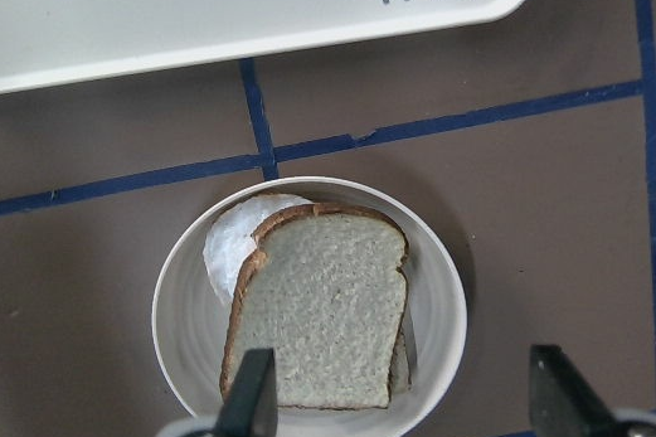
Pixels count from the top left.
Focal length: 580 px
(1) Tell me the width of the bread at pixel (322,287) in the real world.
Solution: 10.3 centimeters.
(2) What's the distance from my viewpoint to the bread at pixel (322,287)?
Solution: 34.7 centimeters.
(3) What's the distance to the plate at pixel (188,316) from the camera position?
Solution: 38.4 centimeters.
